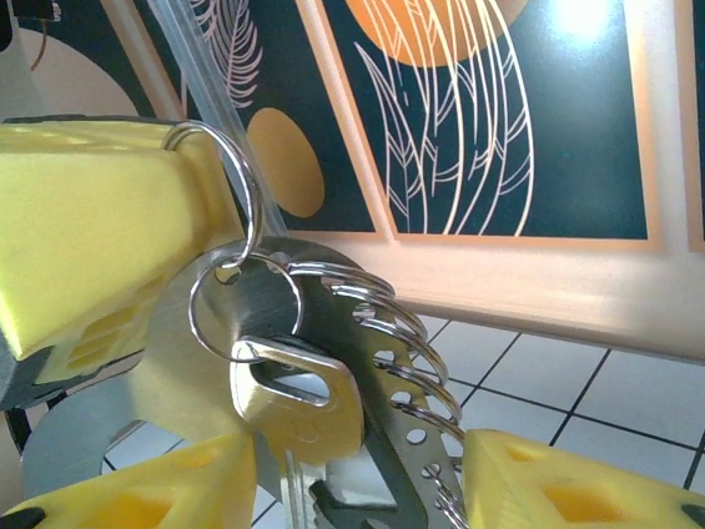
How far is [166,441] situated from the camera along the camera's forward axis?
2.052 ft

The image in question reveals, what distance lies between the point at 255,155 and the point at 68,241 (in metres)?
0.77

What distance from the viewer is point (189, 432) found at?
0.343ft

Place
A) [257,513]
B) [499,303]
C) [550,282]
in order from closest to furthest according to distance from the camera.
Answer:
[257,513] < [550,282] < [499,303]

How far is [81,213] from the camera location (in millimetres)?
74

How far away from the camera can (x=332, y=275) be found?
0.08m

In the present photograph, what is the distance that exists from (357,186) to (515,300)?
259 millimetres

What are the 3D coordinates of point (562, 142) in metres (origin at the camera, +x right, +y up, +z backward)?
(0.196, 0.114, -0.463)

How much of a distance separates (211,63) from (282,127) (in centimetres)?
15.9

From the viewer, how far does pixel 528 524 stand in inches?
2.39

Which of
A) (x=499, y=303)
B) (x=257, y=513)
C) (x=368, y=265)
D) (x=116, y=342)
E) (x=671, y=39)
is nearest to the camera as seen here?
(x=116, y=342)

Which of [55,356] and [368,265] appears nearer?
[55,356]

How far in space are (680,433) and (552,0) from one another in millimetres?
368

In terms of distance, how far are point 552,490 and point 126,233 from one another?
0.238ft

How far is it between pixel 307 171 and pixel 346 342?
0.68m

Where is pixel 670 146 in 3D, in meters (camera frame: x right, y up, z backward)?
(0.260, 0.096, -0.404)

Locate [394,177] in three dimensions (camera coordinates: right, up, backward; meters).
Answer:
(0.054, 0.110, -0.629)

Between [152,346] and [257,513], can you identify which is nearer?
[152,346]

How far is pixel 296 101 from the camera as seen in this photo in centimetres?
67.9

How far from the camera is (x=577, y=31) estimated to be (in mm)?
407

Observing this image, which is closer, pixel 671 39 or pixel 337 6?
pixel 671 39

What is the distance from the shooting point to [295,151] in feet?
2.42

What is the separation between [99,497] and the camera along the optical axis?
0.219 feet
